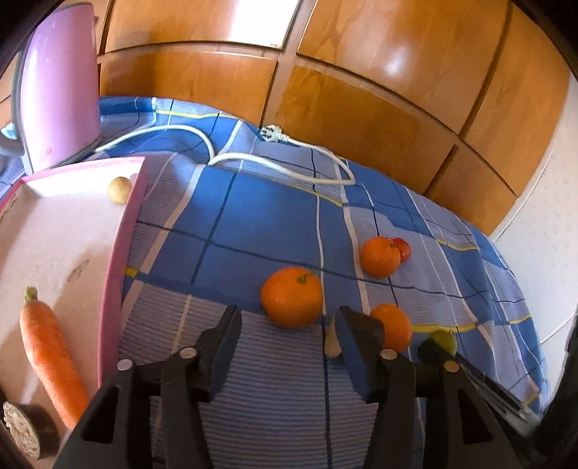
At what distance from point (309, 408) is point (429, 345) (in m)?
0.10

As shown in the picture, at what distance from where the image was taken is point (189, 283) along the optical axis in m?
0.14

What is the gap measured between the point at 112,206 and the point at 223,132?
21.5 cm

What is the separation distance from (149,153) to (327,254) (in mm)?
230

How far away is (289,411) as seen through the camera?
0.10 metres

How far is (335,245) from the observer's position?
212 millimetres

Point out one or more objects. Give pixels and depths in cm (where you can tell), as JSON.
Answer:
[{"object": "eggplant slice", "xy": [331, 342]}, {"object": "pink tray", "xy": [119, 271], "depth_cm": 10.8}]

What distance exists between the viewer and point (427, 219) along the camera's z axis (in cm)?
33.8

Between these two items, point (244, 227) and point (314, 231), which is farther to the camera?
point (314, 231)

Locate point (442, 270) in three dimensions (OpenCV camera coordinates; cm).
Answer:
(20.8, 4.4, 24.7)

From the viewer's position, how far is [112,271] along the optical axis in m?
0.10

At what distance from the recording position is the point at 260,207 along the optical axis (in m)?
0.21

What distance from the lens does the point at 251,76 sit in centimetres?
30.2

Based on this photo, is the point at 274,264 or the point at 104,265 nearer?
the point at 104,265

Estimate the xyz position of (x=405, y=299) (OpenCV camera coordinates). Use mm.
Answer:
(114, 62, 189)

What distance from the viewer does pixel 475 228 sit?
43.8 cm

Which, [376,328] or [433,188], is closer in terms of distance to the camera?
[376,328]

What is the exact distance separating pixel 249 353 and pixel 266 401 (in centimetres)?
3.1
